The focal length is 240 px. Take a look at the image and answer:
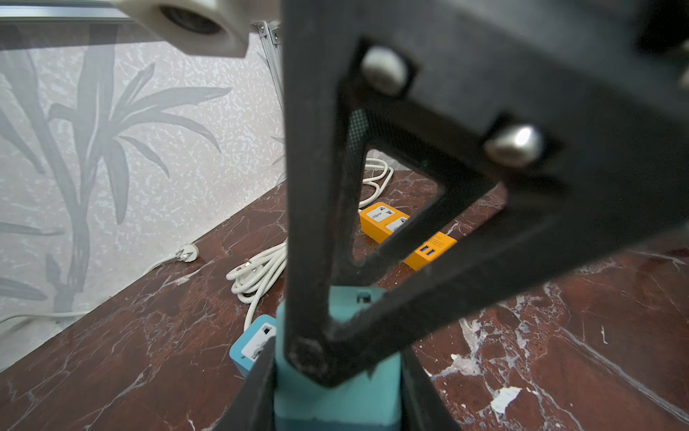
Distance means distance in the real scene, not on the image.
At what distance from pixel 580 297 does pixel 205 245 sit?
0.57 meters

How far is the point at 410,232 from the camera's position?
0.333 feet

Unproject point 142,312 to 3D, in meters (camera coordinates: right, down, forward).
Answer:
(-0.301, 0.138, 0.362)

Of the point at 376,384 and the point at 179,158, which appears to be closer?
the point at 376,384

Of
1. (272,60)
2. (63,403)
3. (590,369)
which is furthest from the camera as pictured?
(272,60)

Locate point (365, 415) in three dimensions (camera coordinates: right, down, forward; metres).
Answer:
(0.007, 0.058, 0.075)

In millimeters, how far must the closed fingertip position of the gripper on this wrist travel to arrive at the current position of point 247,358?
177

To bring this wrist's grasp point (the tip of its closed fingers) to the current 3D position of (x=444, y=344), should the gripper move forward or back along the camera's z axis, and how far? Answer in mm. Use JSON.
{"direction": "forward", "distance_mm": 133}

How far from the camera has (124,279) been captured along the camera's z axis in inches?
17.83

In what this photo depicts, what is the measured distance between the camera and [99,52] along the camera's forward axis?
0.40 metres

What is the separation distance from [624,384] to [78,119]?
0.72 meters

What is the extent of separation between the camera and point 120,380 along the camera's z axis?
274 mm

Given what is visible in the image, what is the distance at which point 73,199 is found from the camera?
0.39m

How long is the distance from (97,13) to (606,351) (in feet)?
2.40

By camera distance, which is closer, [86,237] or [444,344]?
[444,344]

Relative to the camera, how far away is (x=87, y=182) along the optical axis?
1.330 ft

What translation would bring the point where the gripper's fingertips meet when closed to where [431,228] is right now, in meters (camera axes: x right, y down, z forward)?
(0.037, -0.045, 0.005)

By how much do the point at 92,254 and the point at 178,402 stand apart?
0.34 m

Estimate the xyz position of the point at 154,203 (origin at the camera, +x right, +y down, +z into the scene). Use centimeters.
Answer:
(-37.8, -1.9, 48.5)

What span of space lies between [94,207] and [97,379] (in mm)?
272

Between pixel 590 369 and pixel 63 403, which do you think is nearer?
pixel 590 369

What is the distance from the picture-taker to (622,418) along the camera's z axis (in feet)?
0.54

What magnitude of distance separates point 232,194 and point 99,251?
0.27 meters

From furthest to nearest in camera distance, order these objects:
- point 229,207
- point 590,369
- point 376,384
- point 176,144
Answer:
point 229,207, point 176,144, point 590,369, point 376,384

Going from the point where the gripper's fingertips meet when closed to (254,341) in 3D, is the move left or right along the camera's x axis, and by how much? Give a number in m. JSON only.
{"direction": "left", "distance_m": 0.089}

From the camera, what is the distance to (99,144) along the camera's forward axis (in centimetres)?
41.4

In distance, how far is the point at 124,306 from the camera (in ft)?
1.25
